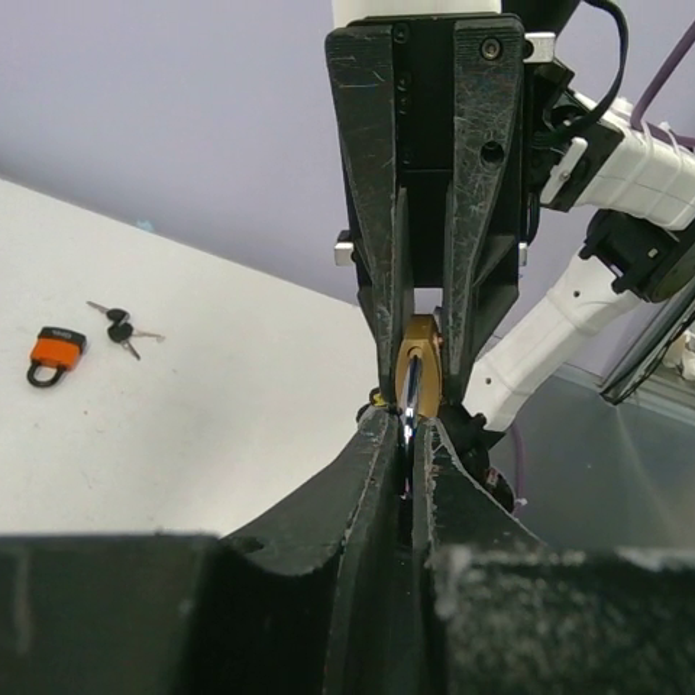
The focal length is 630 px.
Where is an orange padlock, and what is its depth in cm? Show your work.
Position in the image: (60, 346)
Edges: (44, 386), (66, 328)
Apparent span = √((66 − 44)² + (386 − 328)²) = 62 px
Real span ≈ 6.7 cm
Distance from the camera = focal length × real span / apparent span = 630 × 6.7 / 62 = 68.1 cm
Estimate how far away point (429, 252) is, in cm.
24.0
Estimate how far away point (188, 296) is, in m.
0.821
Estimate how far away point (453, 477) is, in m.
0.102
